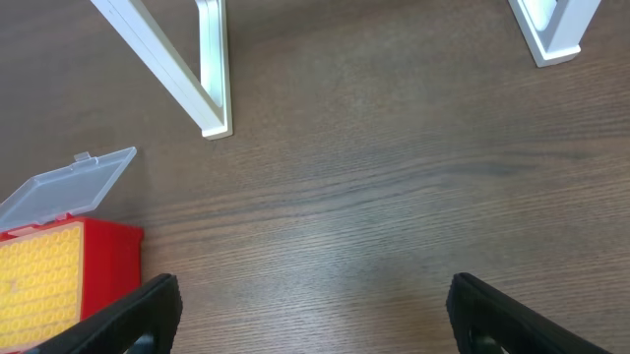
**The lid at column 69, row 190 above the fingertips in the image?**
yes

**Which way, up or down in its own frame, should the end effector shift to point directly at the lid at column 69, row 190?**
down

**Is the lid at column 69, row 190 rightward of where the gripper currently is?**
no

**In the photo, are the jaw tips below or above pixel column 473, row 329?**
above

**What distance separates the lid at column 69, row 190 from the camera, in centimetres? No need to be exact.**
about 32 cm

